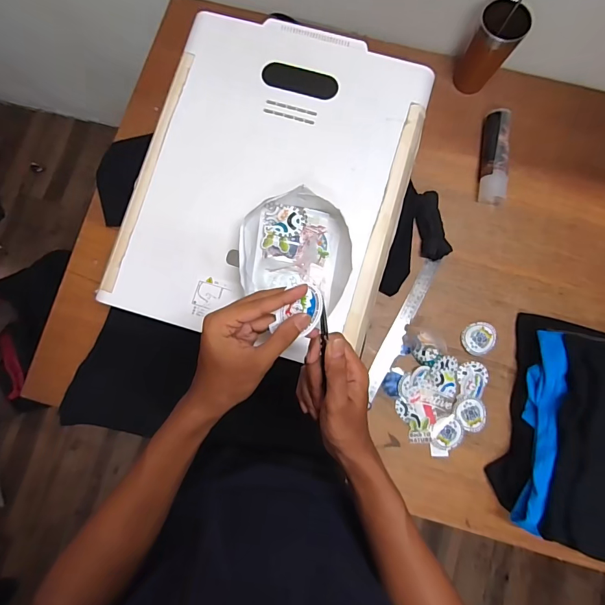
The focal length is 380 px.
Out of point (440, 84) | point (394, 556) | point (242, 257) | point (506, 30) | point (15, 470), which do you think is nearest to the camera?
point (394, 556)

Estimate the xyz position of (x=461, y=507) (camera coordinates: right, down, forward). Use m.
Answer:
(0.278, 0.360, 0.684)

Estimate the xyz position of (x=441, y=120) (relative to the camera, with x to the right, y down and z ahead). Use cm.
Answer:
(28.3, -37.2, 77.8)

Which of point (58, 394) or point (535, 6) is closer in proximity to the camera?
point (58, 394)

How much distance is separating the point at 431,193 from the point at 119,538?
707mm

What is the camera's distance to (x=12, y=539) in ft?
4.423

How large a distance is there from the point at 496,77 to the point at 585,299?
494mm

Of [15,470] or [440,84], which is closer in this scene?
[440,84]

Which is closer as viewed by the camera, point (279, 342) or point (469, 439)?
point (279, 342)

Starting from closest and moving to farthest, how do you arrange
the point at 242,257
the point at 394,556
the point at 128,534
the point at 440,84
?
the point at 128,534 < the point at 394,556 < the point at 242,257 < the point at 440,84

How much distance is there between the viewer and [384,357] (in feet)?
2.342

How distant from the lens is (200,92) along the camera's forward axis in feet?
1.933

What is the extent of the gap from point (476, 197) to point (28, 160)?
178.9 cm

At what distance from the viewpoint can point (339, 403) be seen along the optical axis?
0.371 meters

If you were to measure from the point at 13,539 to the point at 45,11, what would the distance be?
206.4cm

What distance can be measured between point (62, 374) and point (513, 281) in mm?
871

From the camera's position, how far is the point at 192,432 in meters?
0.356

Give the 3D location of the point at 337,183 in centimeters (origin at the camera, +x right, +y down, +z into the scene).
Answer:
(5.3, -18.3, 58.0)

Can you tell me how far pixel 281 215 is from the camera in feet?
1.821

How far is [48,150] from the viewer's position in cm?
160.0

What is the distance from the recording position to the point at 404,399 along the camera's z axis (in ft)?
2.317

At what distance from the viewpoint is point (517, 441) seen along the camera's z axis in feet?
2.241

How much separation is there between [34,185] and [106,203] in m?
1.166
